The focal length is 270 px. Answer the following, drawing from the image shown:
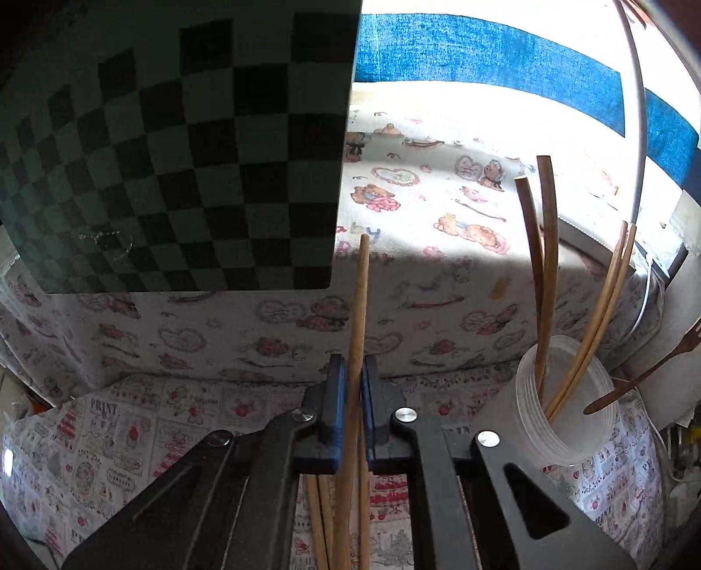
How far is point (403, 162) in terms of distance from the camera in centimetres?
19.4

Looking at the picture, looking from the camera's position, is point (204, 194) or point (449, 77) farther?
point (449, 77)

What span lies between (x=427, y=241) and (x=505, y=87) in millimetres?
174

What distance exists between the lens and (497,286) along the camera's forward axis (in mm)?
149

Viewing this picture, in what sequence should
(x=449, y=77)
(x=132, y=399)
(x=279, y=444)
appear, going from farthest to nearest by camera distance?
(x=132, y=399) > (x=449, y=77) > (x=279, y=444)

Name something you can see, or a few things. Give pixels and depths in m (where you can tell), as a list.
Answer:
- fork (644, 373)
- green checkered box (175, 145): 0.052 m
- single wooden chopstick (359, 307): 0.114 m
- white cup (568, 406)

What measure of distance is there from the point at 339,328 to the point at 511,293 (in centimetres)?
11.7

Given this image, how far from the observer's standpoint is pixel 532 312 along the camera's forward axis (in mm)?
184

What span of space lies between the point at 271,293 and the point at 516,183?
0.136 meters

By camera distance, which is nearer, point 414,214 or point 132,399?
point 414,214

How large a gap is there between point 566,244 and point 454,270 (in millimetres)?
120

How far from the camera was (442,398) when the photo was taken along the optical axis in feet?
0.735

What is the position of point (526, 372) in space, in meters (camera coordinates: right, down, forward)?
(0.113, 0.051, 0.139)

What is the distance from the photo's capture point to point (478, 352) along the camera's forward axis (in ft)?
0.723

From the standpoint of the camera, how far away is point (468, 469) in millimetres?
61

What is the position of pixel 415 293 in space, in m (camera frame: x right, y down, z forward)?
(0.037, 0.000, 0.147)

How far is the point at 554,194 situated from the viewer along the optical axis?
0.094 m

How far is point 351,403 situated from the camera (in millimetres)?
97
